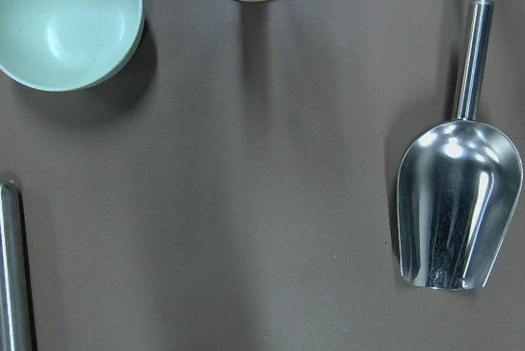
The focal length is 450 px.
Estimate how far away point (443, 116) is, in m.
0.39
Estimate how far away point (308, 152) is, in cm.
39.6
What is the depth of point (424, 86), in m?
0.40
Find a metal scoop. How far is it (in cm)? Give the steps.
Location: (459, 179)
Endpoints: (426, 133), (522, 170)
Apparent span = sqrt((522 - 426)^2 + (170 - 133)^2) = 103 px
Physical span ≈ 7.9 cm
Distance = focal length * physical span / apparent span = 450 * 7.9 / 103 = 34.5 cm
